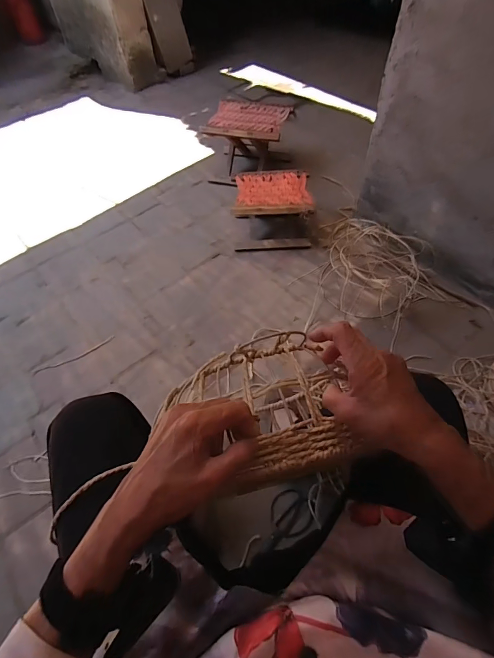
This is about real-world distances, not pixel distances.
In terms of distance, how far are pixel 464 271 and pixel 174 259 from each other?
1.016 m

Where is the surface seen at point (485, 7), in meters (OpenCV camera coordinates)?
(0.518, -0.698, 0.808)

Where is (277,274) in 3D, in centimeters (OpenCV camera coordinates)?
(10.8, -19.3, 129.2)

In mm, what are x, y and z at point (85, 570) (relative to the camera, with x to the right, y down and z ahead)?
(-111, 166, 244)

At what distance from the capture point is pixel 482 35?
839 mm

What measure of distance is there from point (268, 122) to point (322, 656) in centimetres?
166.2

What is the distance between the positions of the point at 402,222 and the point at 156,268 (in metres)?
0.906

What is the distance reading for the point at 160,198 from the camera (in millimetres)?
1625

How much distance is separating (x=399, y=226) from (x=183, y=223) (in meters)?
0.853

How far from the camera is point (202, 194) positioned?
1650 millimetres

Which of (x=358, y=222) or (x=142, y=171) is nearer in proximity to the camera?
(x=358, y=222)

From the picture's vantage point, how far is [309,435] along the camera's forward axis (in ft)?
1.093

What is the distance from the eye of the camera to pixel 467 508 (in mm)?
283

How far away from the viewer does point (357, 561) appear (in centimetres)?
38.1

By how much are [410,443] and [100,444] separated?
14.32 inches

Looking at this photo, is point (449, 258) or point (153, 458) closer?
point (153, 458)

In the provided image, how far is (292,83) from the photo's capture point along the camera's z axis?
92.48 inches

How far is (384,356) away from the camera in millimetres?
323

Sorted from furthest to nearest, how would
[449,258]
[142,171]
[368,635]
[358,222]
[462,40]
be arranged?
1. [142,171]
2. [358,222]
3. [449,258]
4. [462,40]
5. [368,635]

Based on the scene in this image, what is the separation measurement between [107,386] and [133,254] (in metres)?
0.581

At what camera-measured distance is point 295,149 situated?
1.659 meters

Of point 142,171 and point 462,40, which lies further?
point 142,171

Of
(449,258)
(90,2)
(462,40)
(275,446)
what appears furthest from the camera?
(90,2)
